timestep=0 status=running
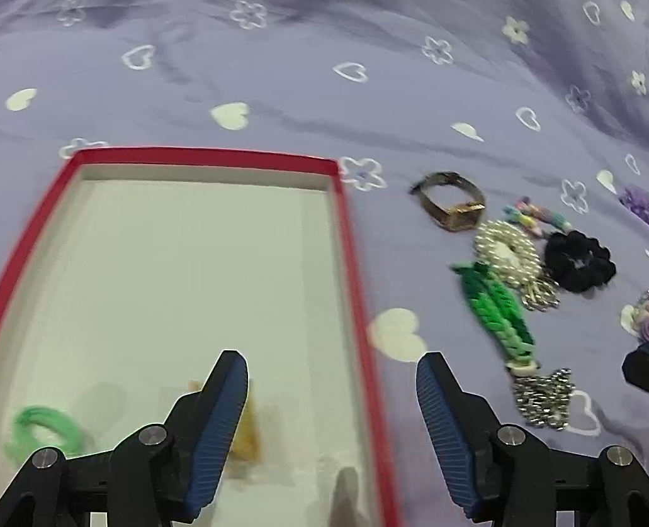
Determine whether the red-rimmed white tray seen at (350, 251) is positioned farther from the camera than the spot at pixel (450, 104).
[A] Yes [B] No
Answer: B
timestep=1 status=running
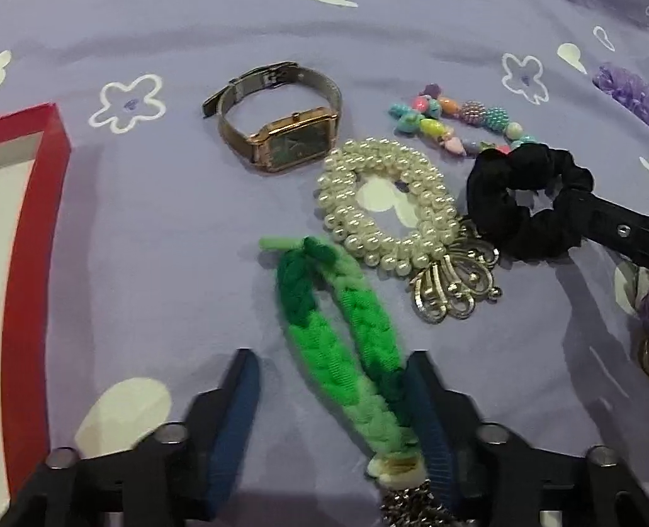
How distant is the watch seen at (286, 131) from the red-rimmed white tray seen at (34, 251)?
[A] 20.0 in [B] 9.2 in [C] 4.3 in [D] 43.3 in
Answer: C
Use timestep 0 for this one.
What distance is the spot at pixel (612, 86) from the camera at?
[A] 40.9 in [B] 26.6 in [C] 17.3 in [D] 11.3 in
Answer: C
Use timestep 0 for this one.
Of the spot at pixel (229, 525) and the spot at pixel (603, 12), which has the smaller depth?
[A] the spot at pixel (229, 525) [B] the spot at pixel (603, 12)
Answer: A
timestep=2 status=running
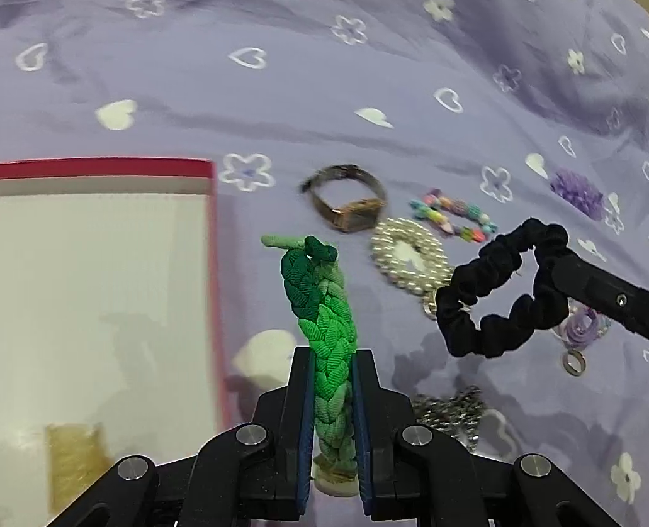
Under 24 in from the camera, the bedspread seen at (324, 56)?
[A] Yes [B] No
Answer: A
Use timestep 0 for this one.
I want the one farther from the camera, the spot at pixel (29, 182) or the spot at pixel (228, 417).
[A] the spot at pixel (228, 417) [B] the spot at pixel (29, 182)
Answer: B
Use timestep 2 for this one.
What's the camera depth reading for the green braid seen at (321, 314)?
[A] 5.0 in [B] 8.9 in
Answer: A
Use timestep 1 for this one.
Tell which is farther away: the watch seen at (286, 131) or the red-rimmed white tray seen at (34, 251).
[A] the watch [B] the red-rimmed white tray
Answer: A
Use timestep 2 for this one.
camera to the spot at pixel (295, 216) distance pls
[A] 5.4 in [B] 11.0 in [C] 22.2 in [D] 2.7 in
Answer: B
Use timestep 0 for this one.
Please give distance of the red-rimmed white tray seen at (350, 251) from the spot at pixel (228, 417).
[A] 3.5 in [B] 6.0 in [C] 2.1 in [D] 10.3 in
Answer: B
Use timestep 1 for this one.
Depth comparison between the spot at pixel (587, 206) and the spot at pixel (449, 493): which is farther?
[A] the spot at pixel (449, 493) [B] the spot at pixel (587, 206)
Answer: B
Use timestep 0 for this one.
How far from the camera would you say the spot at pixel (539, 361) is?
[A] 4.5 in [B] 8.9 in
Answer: B
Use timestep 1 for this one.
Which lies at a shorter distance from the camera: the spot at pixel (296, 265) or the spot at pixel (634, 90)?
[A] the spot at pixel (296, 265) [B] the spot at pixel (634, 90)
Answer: A
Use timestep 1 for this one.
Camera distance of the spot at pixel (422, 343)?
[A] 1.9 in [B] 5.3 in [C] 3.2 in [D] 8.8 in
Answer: B
